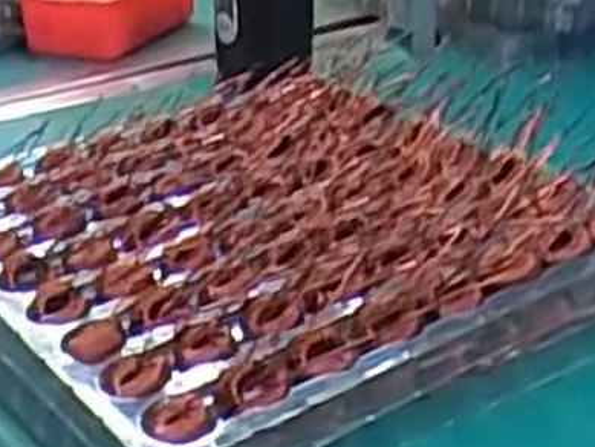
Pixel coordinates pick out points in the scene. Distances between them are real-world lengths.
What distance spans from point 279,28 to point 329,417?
20.33 inches

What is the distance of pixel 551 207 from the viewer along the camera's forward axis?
582mm

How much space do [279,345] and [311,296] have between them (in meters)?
0.027

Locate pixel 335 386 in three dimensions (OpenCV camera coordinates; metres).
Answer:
(0.015, 0.065, 0.488)

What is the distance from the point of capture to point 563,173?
1.985 ft

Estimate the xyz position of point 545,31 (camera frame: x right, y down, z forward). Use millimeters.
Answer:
(204, -159, 1031)

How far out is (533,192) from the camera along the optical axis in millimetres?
595

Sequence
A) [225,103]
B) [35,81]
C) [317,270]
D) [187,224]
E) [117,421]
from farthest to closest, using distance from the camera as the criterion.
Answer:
[35,81] → [225,103] → [187,224] → [317,270] → [117,421]

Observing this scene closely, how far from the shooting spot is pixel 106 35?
1.042 meters

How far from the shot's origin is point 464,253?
553mm

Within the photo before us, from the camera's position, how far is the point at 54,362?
1.654 ft

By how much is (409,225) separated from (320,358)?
0.109 m

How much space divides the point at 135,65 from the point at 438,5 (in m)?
0.269

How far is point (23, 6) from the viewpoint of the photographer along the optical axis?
103.5 centimetres

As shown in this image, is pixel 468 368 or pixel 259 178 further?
pixel 259 178

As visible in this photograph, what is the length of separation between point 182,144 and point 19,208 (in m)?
0.108

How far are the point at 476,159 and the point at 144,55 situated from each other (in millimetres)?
470

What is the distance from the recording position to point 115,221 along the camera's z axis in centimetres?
61.2

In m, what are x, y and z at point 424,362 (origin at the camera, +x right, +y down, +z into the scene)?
(0.053, 0.058, 0.513)

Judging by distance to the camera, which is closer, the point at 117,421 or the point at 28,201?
the point at 117,421

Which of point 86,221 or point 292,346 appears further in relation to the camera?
point 86,221

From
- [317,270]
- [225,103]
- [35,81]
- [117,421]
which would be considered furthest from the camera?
[35,81]

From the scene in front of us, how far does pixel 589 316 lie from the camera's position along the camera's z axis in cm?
57.5
